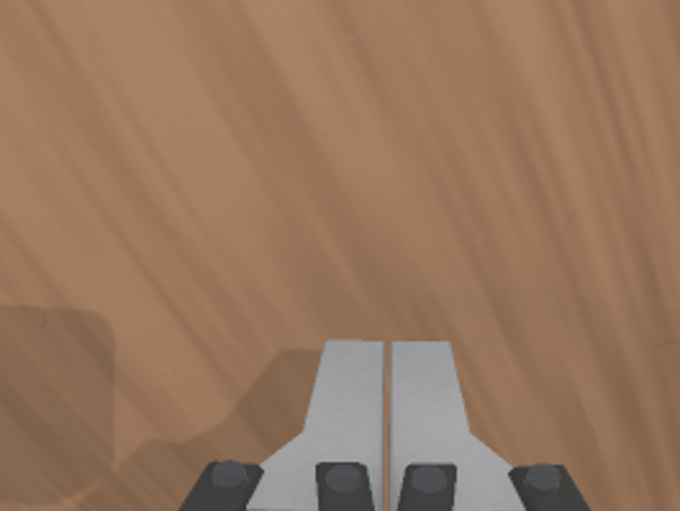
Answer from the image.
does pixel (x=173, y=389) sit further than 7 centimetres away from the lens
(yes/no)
yes

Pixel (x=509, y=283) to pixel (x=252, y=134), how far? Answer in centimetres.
approximately 5.6 centimetres

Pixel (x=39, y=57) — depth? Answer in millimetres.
approximately 112 millimetres

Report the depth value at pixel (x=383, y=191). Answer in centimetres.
approximately 13.0 centimetres

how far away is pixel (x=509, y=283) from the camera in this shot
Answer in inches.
approximately 5.6 inches

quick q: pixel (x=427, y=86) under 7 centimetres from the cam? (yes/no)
no

